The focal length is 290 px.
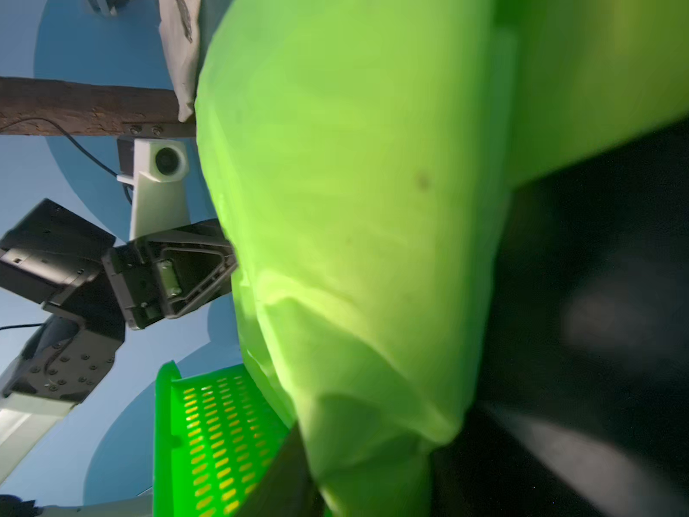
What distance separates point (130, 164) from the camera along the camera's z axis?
244mm

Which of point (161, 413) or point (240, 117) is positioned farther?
point (161, 413)

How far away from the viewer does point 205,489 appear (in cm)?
19.5

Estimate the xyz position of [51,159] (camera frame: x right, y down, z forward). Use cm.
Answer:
(-49.3, -15.7, 52.3)

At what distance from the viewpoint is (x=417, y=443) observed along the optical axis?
0.221ft

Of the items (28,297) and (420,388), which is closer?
(420,388)

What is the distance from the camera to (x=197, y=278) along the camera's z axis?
241 mm

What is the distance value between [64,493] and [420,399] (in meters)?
1.00

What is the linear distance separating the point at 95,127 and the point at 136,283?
0.804ft

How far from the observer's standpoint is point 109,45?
50.6cm

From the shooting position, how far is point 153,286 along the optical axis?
23.6 centimetres

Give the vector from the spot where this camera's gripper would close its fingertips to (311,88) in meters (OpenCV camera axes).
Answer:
(-0.013, -0.077, -0.044)

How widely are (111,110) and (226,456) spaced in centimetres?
37.6

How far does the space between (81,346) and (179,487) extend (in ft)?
0.53

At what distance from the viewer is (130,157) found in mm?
243

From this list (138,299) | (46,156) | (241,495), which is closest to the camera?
(241,495)

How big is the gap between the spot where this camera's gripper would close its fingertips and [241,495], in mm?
148

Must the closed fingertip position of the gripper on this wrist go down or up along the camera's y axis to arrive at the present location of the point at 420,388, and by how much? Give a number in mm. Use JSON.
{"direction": "up", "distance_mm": 20}

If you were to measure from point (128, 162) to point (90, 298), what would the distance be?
4.71 inches

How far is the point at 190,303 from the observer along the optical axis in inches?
9.44

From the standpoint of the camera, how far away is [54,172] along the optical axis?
0.53m

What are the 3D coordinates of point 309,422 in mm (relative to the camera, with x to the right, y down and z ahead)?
(-8, 35, 69)

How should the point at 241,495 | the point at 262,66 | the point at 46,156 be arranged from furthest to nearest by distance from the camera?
the point at 46,156
the point at 241,495
the point at 262,66

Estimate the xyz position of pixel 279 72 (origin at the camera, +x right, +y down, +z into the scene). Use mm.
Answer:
(-12, -33, 55)

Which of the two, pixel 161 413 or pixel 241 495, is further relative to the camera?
pixel 161 413

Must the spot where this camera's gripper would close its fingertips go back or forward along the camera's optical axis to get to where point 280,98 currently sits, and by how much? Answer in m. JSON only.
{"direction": "back", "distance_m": 0.040}
